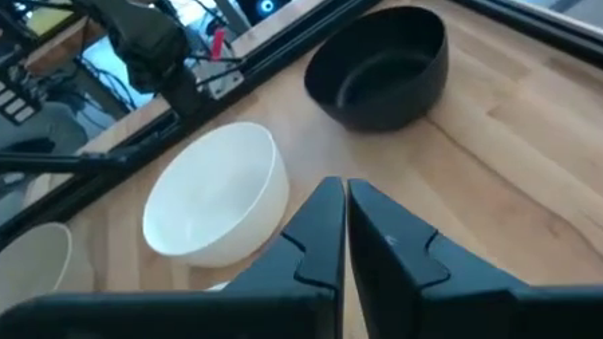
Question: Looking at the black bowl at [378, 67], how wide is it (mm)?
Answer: 155 mm

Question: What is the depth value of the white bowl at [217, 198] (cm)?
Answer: 49.5 cm

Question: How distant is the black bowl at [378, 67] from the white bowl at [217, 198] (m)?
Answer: 0.244 m

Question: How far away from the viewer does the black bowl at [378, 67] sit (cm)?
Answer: 53.1 cm

